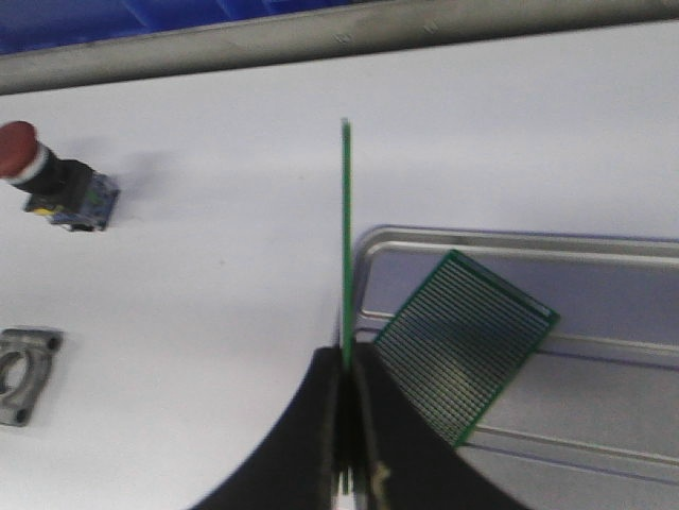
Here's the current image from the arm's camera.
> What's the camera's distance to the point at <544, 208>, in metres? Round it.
0.26 metres
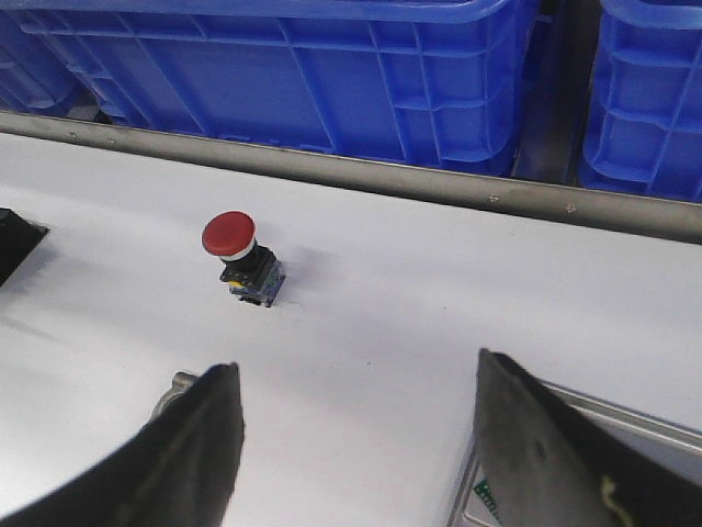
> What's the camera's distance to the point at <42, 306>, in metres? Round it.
0.47 metres
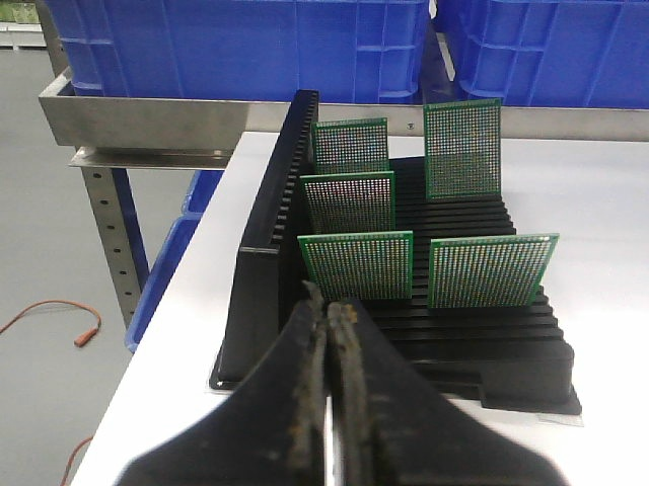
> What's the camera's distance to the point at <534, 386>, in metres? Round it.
0.27 metres
